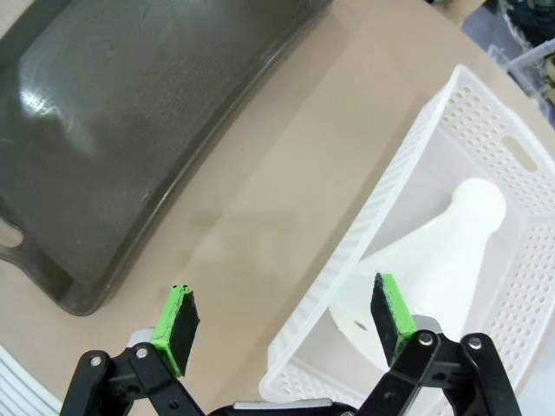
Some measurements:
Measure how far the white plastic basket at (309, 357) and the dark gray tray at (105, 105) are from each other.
around 284 millimeters
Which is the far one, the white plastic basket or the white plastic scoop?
the white plastic basket
